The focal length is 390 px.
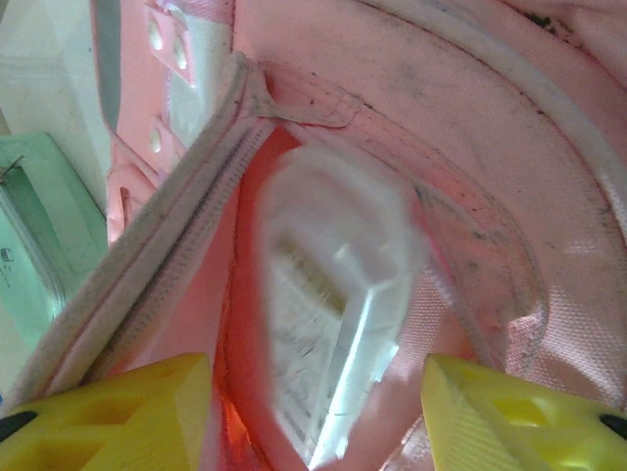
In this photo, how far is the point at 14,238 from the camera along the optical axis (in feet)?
1.36

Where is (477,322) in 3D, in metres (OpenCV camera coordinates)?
(0.051, 0.027, 0.117)

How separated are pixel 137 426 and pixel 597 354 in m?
0.11

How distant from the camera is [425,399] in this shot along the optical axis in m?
0.09

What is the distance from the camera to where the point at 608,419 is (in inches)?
2.46

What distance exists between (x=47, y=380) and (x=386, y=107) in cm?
11.9

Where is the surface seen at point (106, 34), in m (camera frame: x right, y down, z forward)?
(-0.137, -0.134, 0.254)

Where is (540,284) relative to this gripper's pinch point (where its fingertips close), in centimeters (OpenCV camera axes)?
(6.5, -2.0, 1.7)

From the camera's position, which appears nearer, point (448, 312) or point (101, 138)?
point (448, 312)

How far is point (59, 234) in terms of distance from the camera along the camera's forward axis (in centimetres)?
41.7

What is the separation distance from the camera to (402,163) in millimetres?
128

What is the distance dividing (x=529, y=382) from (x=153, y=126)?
0.24 meters

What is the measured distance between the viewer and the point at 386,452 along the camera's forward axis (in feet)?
0.47

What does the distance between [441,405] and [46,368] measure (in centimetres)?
7.9

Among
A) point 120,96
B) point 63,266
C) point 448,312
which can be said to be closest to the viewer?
point 448,312

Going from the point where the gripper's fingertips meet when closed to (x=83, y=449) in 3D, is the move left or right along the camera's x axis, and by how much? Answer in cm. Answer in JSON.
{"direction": "left", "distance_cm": 3.7}

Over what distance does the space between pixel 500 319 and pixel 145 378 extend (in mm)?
98

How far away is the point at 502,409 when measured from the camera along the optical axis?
71 millimetres

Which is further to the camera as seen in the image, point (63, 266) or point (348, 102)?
point (63, 266)

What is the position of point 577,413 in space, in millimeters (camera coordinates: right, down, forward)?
(45, 30, 64)

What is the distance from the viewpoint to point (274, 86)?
0.16m

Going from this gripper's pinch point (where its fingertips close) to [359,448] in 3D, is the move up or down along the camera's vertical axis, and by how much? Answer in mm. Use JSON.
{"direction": "down", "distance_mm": 48}

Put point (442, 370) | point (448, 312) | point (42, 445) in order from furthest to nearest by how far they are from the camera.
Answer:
point (448, 312), point (442, 370), point (42, 445)

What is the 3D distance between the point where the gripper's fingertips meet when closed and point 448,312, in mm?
49

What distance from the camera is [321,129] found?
0.454 ft

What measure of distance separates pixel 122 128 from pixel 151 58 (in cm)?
7.4

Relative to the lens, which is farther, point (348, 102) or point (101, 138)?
point (101, 138)
